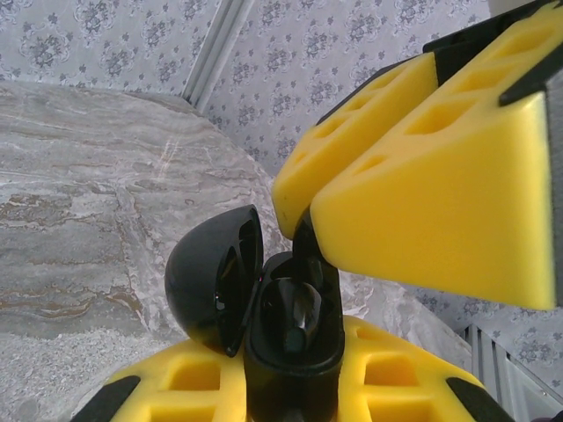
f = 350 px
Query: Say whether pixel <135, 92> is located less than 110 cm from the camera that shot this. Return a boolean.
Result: True
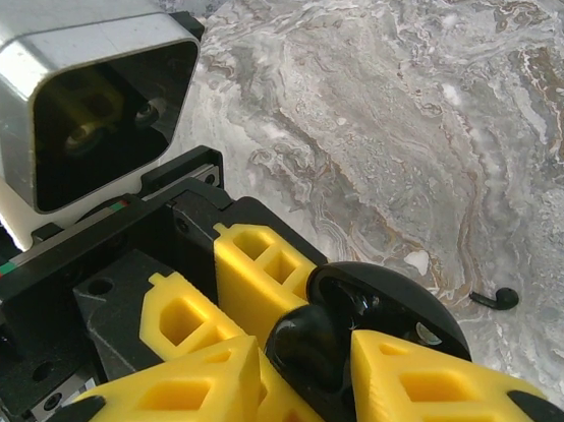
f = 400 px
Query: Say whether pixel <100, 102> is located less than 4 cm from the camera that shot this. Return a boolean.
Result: False
